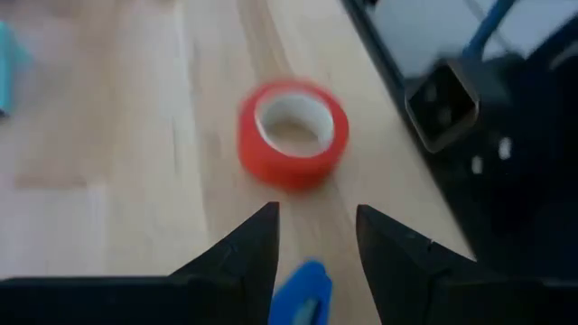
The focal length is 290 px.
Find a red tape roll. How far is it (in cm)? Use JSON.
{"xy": [292, 99], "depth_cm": 17.0}
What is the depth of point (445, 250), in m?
0.070
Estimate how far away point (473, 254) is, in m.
0.168
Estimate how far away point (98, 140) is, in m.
0.161
